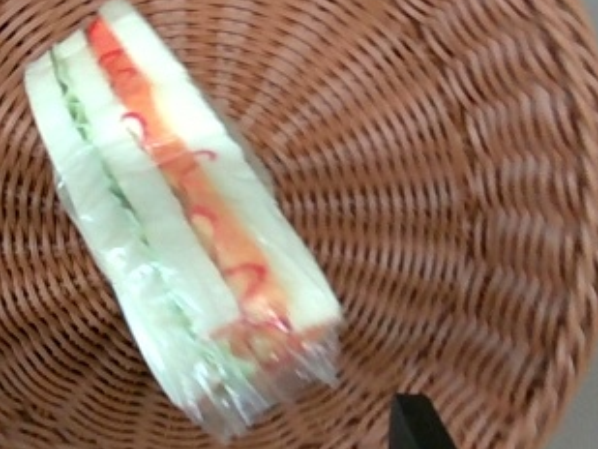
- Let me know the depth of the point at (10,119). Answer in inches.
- 10.8 inches
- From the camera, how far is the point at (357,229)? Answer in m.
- 0.296 metres
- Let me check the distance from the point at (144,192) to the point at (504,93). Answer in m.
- 0.142 metres
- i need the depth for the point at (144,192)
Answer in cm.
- 20.9 centimetres
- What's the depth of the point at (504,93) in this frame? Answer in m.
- 0.278 metres
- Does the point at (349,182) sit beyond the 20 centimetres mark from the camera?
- yep
